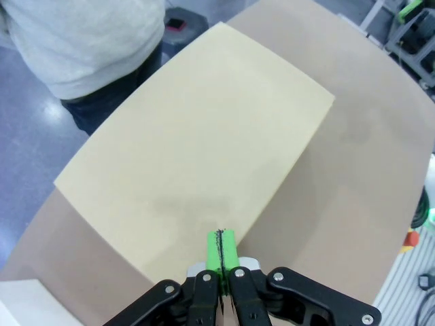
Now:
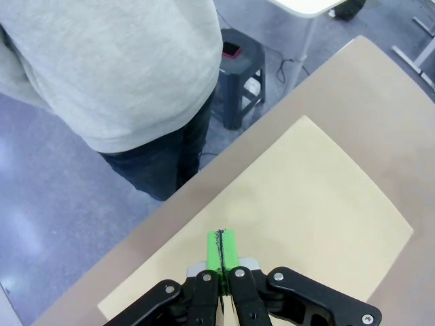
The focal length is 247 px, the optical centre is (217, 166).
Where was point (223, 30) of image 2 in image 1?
[169, 9]
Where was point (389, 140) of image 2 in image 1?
[313, 57]
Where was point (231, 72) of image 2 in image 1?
[177, 42]
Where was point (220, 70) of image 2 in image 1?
[168, 42]
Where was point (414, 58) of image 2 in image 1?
[360, 23]
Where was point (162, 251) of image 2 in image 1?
[108, 121]
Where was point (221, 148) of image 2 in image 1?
hidden
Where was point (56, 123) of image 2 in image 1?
[19, 120]
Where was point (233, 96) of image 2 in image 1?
hidden
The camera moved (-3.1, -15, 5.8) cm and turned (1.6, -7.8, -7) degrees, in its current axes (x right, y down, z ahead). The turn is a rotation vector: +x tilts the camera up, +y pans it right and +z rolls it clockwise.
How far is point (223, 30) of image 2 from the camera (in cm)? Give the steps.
In image 1: (169, 9)
Lens distortion: too large to triangulate
Depth by eye ≈ 108.1 cm
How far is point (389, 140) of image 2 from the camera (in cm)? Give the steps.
In image 1: (313, 57)
Lens distortion: too large to triangulate
Depth by eye ≈ 40.3 cm
